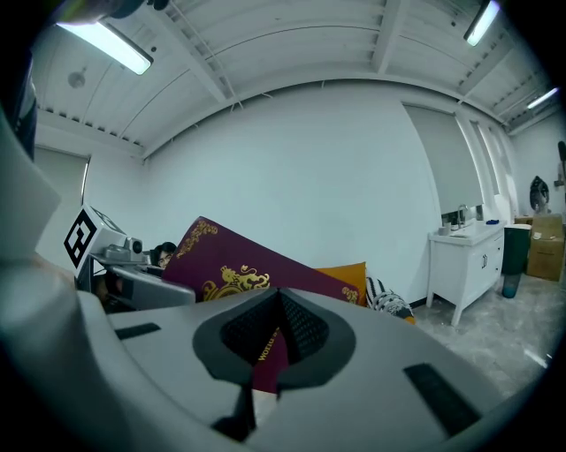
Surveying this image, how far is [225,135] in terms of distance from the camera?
1367 mm

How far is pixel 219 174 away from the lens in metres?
1.371

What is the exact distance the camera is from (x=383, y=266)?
1.048 m

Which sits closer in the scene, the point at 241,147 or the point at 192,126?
the point at 241,147

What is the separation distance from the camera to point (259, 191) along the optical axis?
50.30 inches

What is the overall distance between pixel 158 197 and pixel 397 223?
3067 mm

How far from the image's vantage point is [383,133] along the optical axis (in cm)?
103.1

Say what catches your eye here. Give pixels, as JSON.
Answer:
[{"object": "thin maroon cover", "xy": [232, 264]}]

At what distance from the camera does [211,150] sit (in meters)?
1.402

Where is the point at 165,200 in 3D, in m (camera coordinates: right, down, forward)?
(-1.677, -0.329, 1.562)

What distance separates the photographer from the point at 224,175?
1.360m

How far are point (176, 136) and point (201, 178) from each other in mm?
1097

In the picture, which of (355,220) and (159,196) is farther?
(159,196)

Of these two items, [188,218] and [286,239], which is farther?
[188,218]

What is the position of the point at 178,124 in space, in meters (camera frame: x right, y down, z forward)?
(-1.465, -1.403, 1.341)

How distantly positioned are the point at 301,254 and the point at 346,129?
1.339 m

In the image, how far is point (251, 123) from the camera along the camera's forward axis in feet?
4.279

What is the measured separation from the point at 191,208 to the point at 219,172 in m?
0.574
